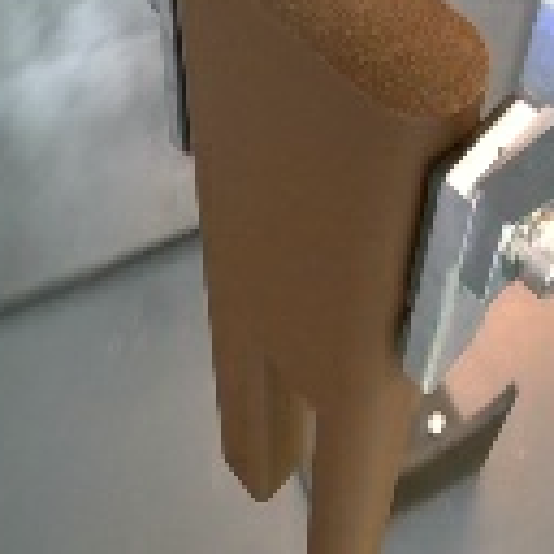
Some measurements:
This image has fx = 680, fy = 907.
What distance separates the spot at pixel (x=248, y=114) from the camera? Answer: It's roughly 14.0 centimetres from the lens.
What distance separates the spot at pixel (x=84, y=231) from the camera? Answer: It's roughly 52.1 centimetres from the lens.
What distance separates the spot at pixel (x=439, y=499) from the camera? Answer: It's roughly 45.7 centimetres from the lens.
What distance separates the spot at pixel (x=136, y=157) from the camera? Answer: It's roughly 53.1 centimetres from the lens.
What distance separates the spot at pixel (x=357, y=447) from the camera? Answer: It's roughly 17.0 centimetres from the lens.
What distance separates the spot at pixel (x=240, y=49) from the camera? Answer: It's roughly 13.4 centimetres from the lens.
